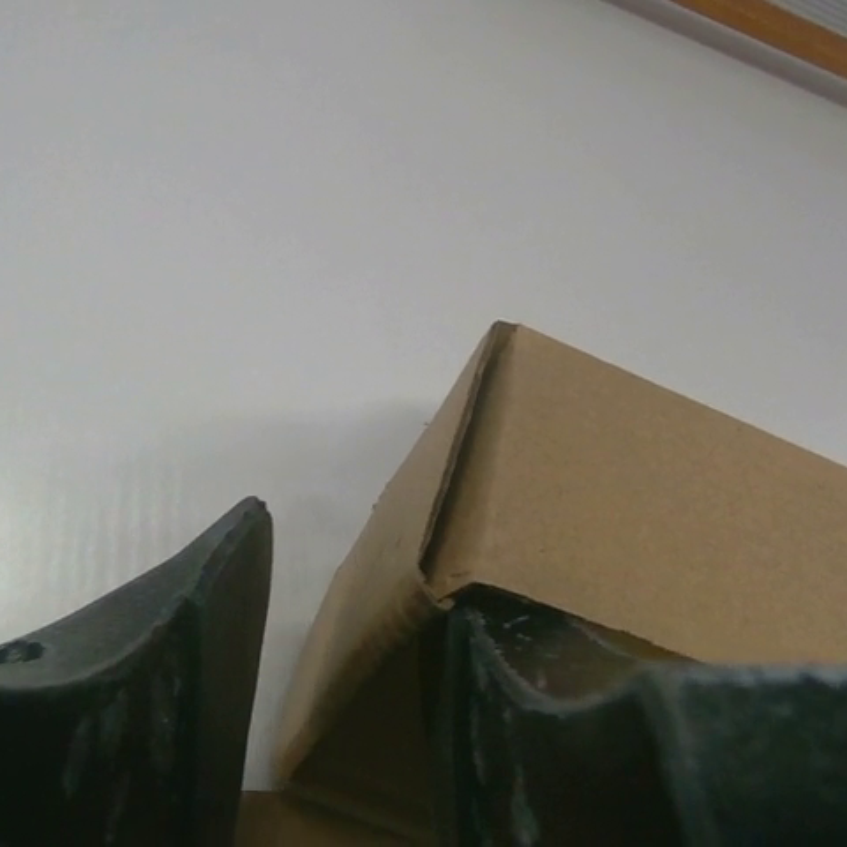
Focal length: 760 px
<question>The box at (586,494) is on the left or the right of the end effector?</question>
<answer>right</answer>
<question>Give me the range from the camera to the box at (586,494).</question>
<answer>about 0.106 m</answer>
